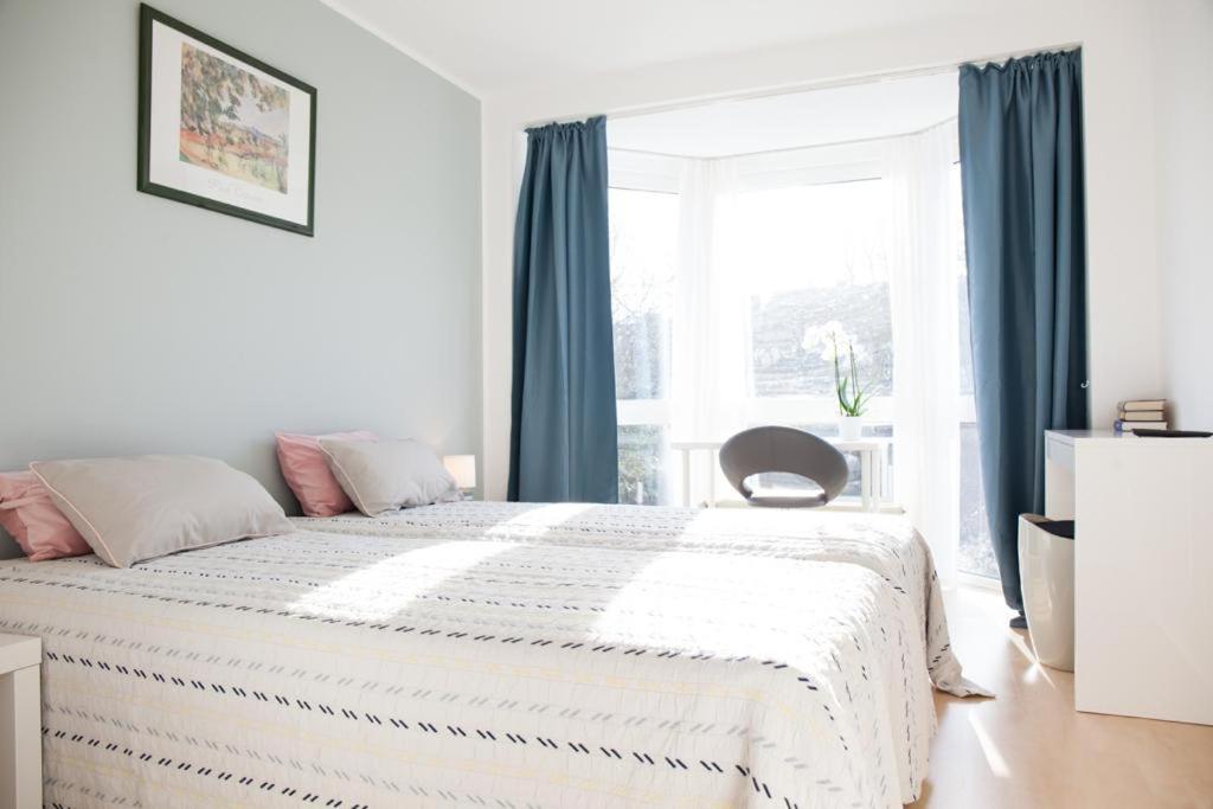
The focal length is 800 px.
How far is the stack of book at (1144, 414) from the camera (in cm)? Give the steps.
Opposite edges: (1115, 418), (1167, 414)
Real span ≈ 19.3 cm
Span in the image = √((1167 − 1115)² + (418 − 414)²) = 52 px
Depth = focal length × real span ÷ span in the image = 800 × 19.3 ÷ 52 = 296.9 cm
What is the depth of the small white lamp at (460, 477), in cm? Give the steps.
Opposite edges: (466, 454), (466, 496)
Real span ≈ 19.5 cm
Span in the image = 496 − 454 = 42 px
Depth = focal length × real span ÷ span in the image = 800 × 19.5 ÷ 42 = 371.4 cm
